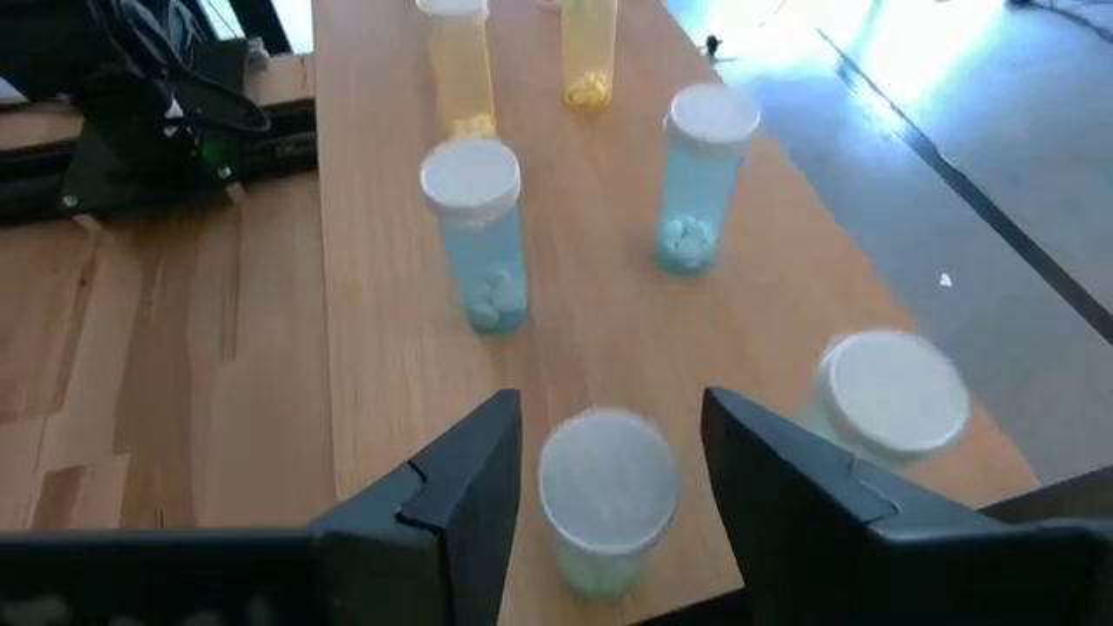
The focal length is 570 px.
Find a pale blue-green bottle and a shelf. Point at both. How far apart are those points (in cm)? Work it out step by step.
Pale blue-green bottle: pixel (607, 496), depth ≈ 9.7 cm
Shelf: pixel (374, 331), depth ≈ 19.1 cm
Offset across the image ≈ 7.7 cm
Depth offset = 19.1 − 9.7 = 9.4 cm
Total distance = √(offset across the image² + depth offset²) = √(7.7² + 9.4²) = 12.2 cm
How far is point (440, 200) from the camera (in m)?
0.14
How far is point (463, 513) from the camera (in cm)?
6.3
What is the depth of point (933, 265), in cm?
147.3
